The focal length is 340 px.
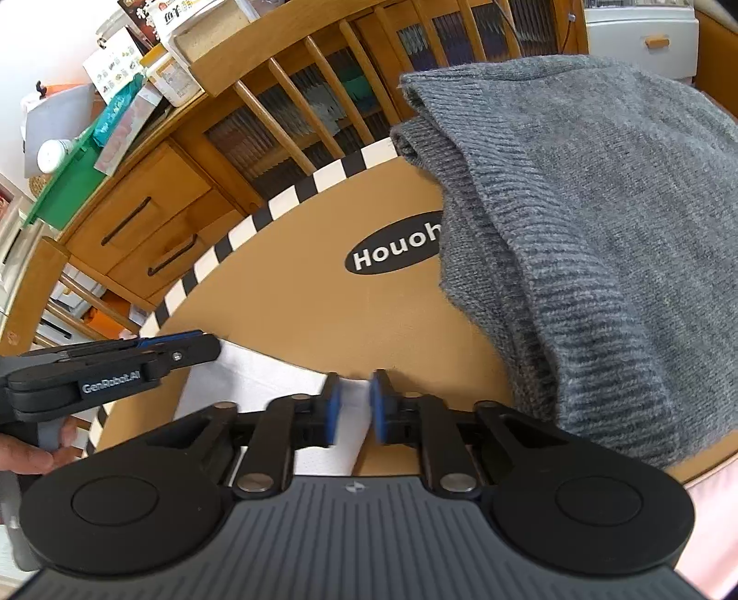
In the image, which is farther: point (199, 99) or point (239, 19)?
point (199, 99)

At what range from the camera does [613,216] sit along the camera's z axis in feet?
0.38

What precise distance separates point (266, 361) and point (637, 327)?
0.20 metres

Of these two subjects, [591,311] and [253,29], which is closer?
[591,311]

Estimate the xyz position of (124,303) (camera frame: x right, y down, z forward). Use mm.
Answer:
(-639, 3, 800)

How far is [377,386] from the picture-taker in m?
0.12

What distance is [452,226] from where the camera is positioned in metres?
0.15

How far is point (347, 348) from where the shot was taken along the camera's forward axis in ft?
0.63

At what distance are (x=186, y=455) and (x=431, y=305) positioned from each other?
14.5 cm

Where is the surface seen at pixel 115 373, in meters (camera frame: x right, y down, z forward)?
(-0.116, 0.035, 0.134)

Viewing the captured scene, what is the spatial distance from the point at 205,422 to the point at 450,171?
147 millimetres

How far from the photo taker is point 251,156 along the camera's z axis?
2.054ft

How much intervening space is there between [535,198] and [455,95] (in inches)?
3.27

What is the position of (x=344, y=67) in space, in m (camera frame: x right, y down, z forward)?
(-0.018, -0.349, 0.429)

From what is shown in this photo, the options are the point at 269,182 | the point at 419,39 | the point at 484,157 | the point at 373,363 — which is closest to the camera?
the point at 484,157

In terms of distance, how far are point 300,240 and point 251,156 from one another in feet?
1.58

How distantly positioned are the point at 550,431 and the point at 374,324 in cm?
12.7

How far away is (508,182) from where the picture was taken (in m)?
0.13

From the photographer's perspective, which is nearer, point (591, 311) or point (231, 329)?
point (591, 311)

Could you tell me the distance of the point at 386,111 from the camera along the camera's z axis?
1.570 ft

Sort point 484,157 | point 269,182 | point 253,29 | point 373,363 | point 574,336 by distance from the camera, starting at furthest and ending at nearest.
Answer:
point 269,182, point 253,29, point 373,363, point 484,157, point 574,336

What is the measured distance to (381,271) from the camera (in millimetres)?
205

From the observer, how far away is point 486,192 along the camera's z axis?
13.1 cm
